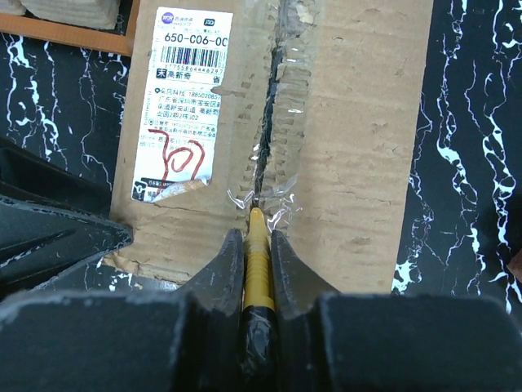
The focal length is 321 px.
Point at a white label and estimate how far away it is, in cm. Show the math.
Position in the image: (185, 106)
Opposite edges: (143, 101), (219, 111)
Apparent size = sqrt((219 - 143)**2 + (111 - 101)**2) = 77 px
Actual size ~ 5.0 cm
Distance from the camera = focal length * actual size / apparent size = 321 * 5.0 / 77 = 20.8 cm
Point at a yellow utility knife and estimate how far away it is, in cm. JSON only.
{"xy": [258, 266], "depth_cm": 11.5}
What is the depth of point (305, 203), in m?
0.195
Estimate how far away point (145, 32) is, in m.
0.202
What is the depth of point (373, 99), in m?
0.197
